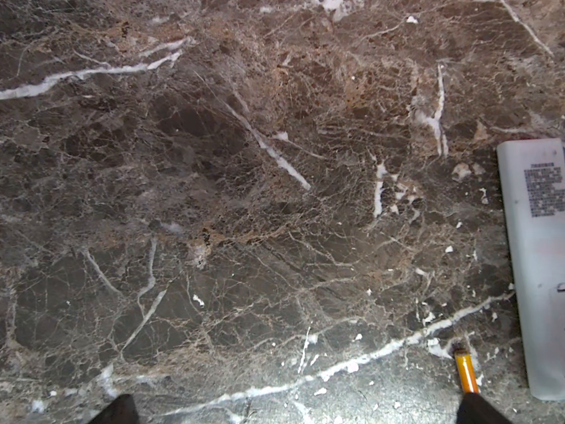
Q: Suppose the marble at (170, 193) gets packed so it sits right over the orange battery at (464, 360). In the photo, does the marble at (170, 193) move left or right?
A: Right
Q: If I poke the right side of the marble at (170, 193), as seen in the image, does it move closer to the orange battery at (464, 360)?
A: No
